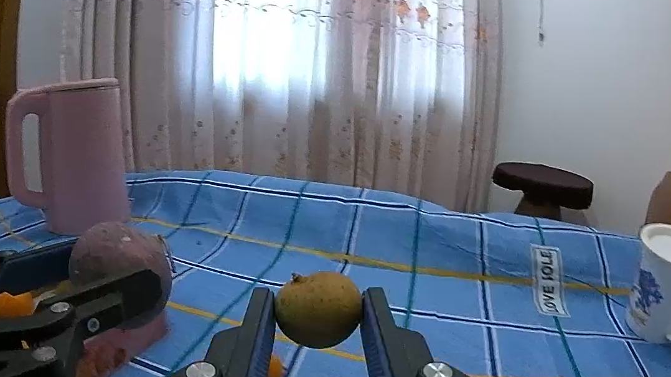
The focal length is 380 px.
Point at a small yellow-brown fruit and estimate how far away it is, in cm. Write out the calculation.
Pixel: (318, 309)
Opposite edges: (275, 310), (361, 310)
Apparent span = 361 - 275 = 86 px
Real span ≈ 2.6 cm
Depth = focal length * real span / apparent span = 380 * 2.6 / 86 = 11.5 cm
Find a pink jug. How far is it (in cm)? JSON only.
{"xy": [83, 177], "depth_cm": 45.4}
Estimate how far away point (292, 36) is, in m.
1.330
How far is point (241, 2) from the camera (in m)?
1.167
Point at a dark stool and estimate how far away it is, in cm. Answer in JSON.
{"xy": [550, 188], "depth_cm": 169.2}
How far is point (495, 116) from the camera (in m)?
2.230
